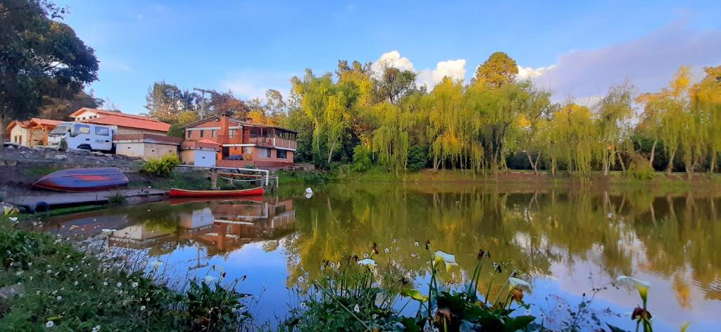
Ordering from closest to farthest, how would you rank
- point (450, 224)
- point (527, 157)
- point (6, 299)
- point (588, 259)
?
1. point (6, 299)
2. point (588, 259)
3. point (450, 224)
4. point (527, 157)

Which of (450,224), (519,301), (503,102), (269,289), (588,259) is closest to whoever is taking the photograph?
(519,301)

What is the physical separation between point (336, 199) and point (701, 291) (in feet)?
43.9

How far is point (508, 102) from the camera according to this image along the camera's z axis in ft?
92.4

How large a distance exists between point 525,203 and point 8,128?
36580 mm

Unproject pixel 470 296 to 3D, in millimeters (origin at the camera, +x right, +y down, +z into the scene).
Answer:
(741, 878, 2412)

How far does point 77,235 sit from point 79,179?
8868 mm

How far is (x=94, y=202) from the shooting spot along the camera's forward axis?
11719 millimetres

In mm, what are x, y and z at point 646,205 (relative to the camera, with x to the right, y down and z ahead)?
(12531, 1715, 15742)

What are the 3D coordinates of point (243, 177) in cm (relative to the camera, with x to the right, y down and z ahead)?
(-712, 71, 2192)

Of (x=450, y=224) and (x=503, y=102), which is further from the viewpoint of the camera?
(x=503, y=102)

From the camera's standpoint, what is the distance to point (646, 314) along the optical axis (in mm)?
1759

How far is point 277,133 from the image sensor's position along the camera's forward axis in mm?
29656

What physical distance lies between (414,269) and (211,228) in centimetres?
620

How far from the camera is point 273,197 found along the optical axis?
58.8 feet

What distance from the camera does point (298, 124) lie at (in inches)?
1367

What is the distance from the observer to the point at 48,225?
8.53 meters

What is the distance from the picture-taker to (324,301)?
2.76 metres

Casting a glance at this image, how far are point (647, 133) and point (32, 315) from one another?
37.3 metres

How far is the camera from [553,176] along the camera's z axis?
30.0m

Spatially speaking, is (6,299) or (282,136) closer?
(6,299)

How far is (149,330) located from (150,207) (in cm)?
1153

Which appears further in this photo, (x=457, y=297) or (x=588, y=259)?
(x=588, y=259)
